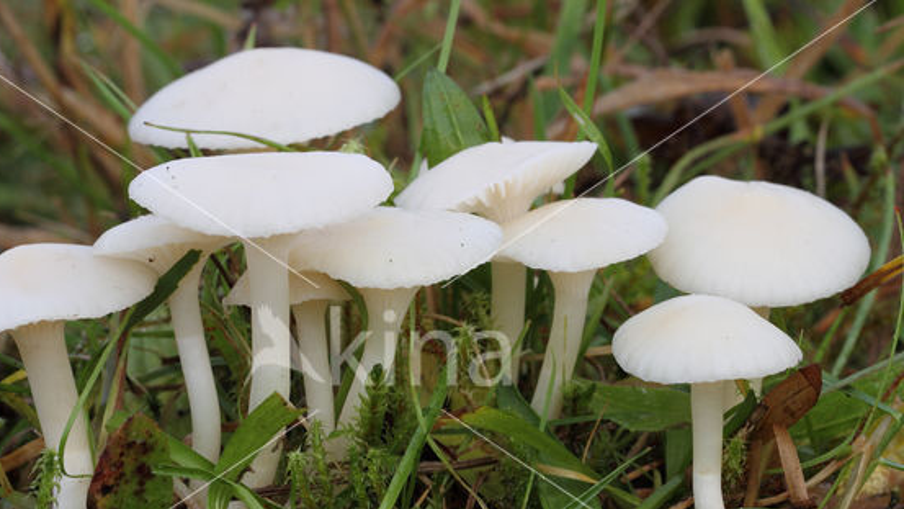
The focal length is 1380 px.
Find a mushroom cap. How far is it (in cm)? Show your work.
Location: (267, 100)
Opposite edges: (133, 117), (394, 84)
Apparent size = √((394 − 133)² + (117 − 84)²) = 263 px
Real size ≈ 4.1 cm
Depth = focal length × real size / apparent size = 1380 × 4.1 / 263 = 21.5 cm
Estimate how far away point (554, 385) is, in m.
0.21
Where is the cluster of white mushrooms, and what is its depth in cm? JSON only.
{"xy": [389, 265], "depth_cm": 18.3}
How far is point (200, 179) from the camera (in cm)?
17.7
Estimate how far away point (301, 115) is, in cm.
21.1
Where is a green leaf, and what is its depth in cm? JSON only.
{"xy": [398, 481], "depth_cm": 18.6}
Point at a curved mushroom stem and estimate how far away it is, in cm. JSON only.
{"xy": [260, 380], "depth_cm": 19.9}
